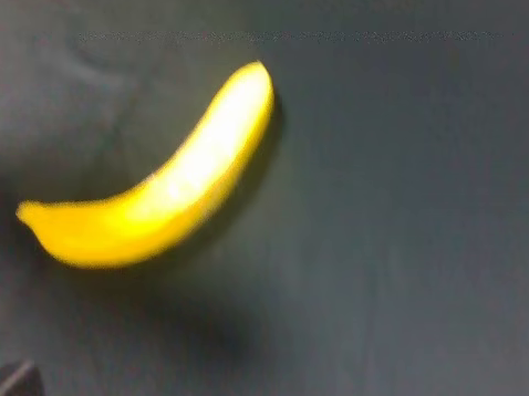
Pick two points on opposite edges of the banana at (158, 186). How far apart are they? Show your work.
Actual size ≈ 17.3 cm
Endpoints: (49, 254), (271, 118)
Size in the image = √((271 − 49)² + (254 − 118)²) = 260 px
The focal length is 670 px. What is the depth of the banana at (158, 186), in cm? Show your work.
Depth = focal length × actual size ÷ size in the image = 670 × 17.3 ÷ 260 = 44.6 cm
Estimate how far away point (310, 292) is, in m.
0.419
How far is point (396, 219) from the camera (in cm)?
44.6
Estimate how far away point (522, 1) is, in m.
0.549
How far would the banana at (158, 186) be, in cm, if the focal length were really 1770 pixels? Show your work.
Depth = focal length × actual size ÷ size in the image = 1770 × 17.3 ÷ 260 = 117.8 cm
